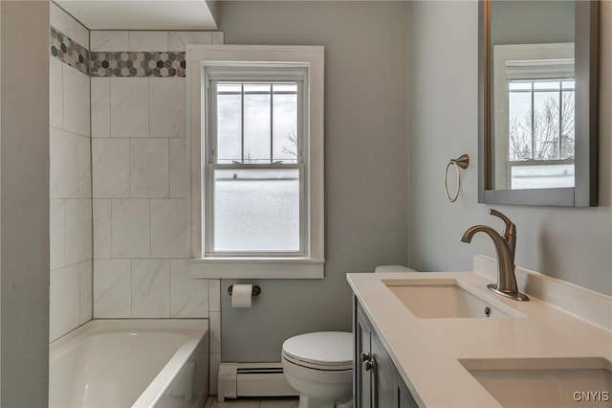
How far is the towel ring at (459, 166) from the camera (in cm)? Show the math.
Opposite edges: (466, 153), (450, 202)
Physical span ~ 21.8 cm
Apparent span = sqrt((466 - 450)**2 + (202 - 153)**2) = 52 px
Focal length ~ 360 px
Distance from the camera = focal length * physical span / apparent span = 360 * 21.8 / 52 = 150.9 cm
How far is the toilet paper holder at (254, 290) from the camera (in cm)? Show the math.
Opposite edges: (227, 289), (261, 290)
Physical span ~ 21.3 cm
Apparent span = sqrt((261 - 227)**2 + (290 - 289)**2) = 34 px
Distance from the camera = focal length * physical span / apparent span = 360 * 21.3 / 34 = 225.5 cm
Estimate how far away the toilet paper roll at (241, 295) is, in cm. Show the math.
Opposite edges: (241, 283), (241, 308)
Physical span ~ 14.4 cm
Apparent span = 308 - 283 = 25 px
Distance from the camera = focal length * physical span / apparent span = 360 * 14.4 / 25 = 207.4 cm
